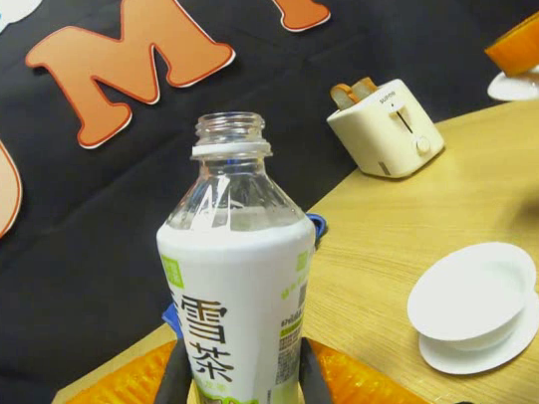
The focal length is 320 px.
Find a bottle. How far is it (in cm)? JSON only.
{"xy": [238, 233], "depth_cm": 9.0}
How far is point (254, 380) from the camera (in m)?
0.101
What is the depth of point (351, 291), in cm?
31.7
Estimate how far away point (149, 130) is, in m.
0.556
